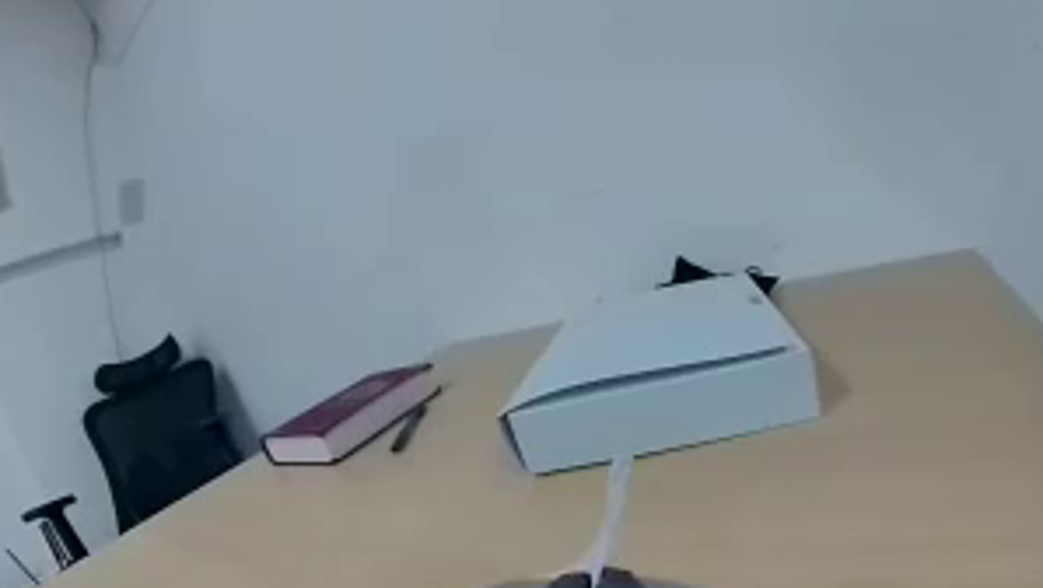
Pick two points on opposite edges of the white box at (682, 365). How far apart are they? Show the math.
Actual size ≈ 23.4 cm
Endpoints: (508, 400), (803, 341)
Size in the image = sqrt((803 - 508)^2 + (400 - 341)^2) = 301 px
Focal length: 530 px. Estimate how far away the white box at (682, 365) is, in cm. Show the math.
Depth = focal length * actual size / size in the image = 530 * 23.4 / 301 = 41.2 cm
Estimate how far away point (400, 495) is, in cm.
46.3
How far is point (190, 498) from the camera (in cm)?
61.0
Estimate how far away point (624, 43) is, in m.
0.765
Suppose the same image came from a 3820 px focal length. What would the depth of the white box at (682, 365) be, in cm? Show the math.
Depth = focal length * actual size / size in the image = 3820 * 23.4 / 301 = 297.0 cm
